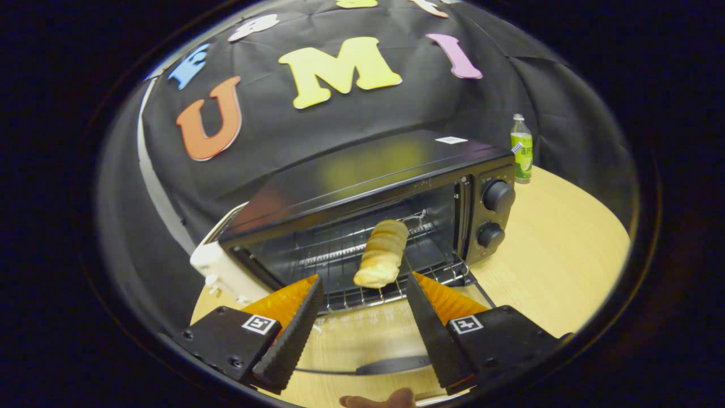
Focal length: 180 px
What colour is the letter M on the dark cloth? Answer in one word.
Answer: Yellow
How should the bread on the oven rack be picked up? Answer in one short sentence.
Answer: Grip it gently from both sides so it doesn't get squashed, and keep clear of the rack.
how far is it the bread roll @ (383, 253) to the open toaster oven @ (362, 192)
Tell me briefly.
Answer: The straight-line distance between the bread roll @ (383, 253) and the open toaster oven @ (362, 192) is 0.083 m.
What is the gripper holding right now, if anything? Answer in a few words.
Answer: Nothing, its jaws are open.
